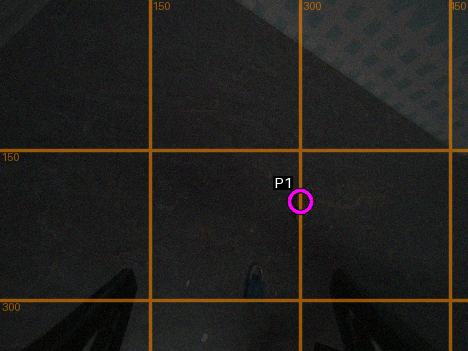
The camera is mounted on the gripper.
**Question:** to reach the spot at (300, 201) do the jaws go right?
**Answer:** yes

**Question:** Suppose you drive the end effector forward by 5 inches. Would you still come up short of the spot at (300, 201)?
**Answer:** yes

